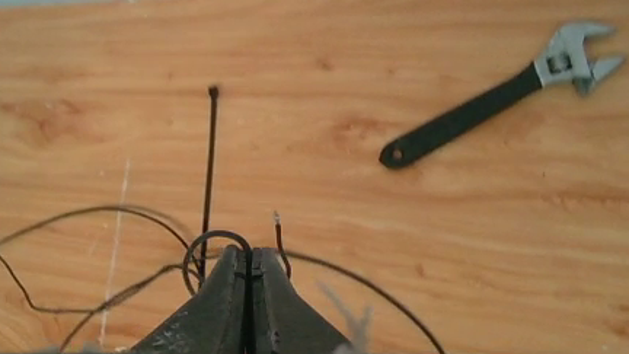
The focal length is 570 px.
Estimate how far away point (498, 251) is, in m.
0.387
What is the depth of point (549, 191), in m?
0.391
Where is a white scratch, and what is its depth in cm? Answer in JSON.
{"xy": [117, 233], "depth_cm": 49.1}
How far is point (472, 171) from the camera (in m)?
0.414
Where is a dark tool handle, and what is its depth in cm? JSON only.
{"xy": [459, 120], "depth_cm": 42.5}
